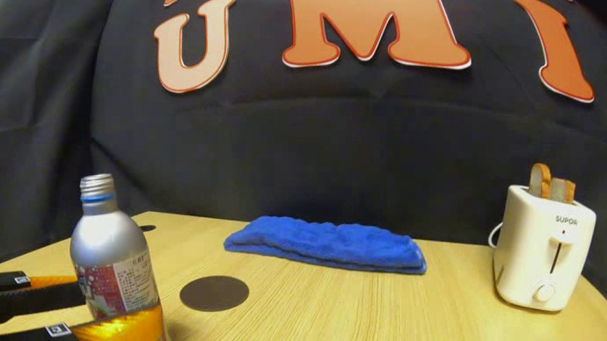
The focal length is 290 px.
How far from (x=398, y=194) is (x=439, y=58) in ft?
1.041

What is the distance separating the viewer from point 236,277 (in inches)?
15.48

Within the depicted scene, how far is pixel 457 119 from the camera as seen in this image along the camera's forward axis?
458mm

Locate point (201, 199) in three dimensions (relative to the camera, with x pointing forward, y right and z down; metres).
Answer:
(0.713, -0.273, 0.081)

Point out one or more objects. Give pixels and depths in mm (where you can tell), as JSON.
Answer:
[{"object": "dark round coaster", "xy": [214, 293], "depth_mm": 338}, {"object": "folded blue cloth", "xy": [326, 243], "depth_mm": 477}, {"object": "white toaster", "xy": [542, 248]}, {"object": "bottle", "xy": [115, 274], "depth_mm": 148}]

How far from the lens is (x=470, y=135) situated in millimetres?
452

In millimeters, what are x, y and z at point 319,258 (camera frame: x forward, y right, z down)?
(456, 30, 168)

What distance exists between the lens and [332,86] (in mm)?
542

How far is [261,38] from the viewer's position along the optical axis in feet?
1.901

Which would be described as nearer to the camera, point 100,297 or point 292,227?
point 100,297

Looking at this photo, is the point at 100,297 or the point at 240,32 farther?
the point at 240,32

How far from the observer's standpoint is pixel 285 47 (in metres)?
0.562

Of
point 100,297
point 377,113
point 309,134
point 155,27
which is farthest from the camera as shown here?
point 155,27

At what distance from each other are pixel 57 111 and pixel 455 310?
118.3 cm

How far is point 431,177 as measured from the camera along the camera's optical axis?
0.502 metres

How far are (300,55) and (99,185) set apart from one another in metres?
0.503

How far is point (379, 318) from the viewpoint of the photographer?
283 millimetres

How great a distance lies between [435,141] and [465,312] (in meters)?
0.335
